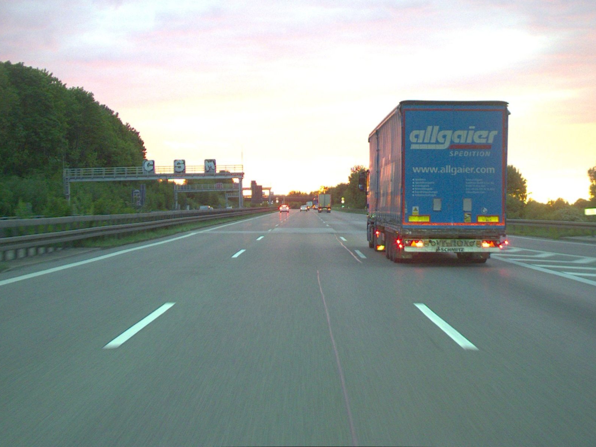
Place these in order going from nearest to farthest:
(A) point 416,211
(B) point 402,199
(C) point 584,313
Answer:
(C) point 584,313 < (A) point 416,211 < (B) point 402,199

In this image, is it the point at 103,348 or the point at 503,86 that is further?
the point at 503,86

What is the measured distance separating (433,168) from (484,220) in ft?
5.62

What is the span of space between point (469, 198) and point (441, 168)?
957mm

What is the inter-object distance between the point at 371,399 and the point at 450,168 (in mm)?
20053

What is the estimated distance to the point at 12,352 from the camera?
12950 millimetres

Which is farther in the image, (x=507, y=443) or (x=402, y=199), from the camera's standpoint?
(x=402, y=199)

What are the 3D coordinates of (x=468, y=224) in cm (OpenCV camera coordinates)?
(395, 2, 2959)

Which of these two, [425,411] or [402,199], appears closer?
[425,411]

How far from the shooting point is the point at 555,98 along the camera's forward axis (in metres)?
29.4

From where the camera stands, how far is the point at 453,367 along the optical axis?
1187 centimetres

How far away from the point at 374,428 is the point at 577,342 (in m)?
6.00

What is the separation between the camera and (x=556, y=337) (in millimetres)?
14608

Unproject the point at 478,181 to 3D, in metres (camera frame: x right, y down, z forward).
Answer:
(4.19, -0.97, 29.64)

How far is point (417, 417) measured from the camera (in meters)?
9.08

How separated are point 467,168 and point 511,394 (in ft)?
64.5

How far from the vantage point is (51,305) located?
61.0 ft

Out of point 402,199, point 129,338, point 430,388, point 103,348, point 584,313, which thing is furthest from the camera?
point 402,199

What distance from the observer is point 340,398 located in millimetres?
10056

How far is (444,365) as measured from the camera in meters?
12.0

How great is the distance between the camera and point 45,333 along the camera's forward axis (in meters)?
14.7

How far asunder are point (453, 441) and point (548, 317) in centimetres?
916

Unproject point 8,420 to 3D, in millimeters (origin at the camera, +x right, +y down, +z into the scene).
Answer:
(-2024, 1369, 8949)
